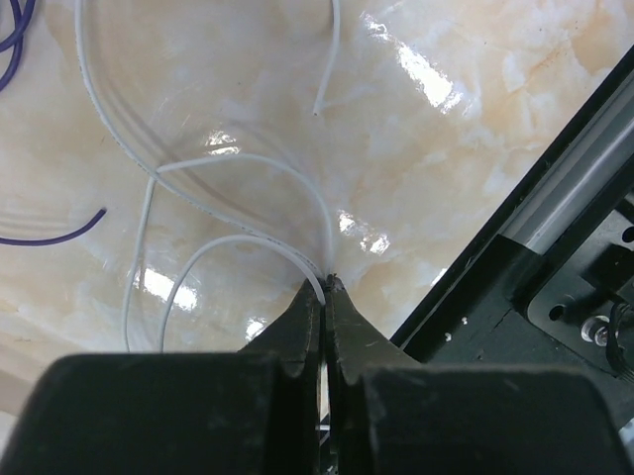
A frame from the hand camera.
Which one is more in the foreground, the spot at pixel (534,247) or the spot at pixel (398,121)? The spot at pixel (398,121).
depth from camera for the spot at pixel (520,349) 172 millimetres.
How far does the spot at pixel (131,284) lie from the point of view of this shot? 143 millimetres.
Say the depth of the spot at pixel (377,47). 124 millimetres.
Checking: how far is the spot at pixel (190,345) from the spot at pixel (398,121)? 117 millimetres.
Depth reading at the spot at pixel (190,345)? 155 millimetres.
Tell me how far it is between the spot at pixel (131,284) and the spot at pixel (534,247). 158 millimetres.
